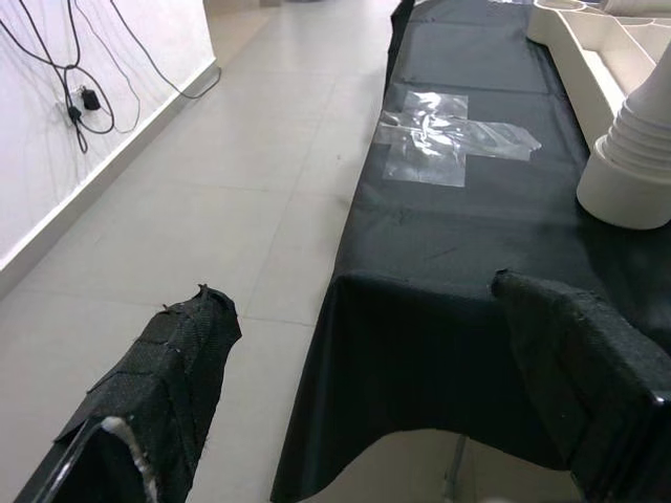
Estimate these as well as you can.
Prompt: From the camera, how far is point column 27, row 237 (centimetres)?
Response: Point column 27, row 237 sits about 115.0 centimetres away.

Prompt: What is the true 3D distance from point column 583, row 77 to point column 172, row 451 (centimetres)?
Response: Approximately 39.2 centimetres.

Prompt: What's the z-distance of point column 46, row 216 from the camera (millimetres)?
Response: 1207 millimetres.

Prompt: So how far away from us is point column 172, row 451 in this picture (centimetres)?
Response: Close to 7.0 centimetres.

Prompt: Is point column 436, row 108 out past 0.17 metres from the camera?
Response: yes

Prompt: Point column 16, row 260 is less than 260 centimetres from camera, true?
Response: yes

